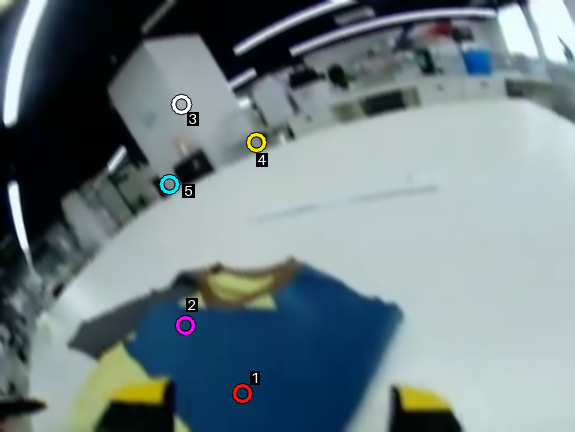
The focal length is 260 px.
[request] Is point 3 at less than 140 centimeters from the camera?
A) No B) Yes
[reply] A) No
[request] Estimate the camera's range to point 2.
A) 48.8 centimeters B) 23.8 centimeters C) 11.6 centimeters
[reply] B) 23.8 centimeters
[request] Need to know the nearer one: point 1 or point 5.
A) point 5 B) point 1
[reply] B) point 1
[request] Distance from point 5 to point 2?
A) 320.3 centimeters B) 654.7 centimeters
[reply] A) 320.3 centimeters
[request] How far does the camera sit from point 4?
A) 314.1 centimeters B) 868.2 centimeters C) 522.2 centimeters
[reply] A) 314.1 centimeters
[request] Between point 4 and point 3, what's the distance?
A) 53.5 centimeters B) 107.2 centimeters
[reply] B) 107.2 centimeters
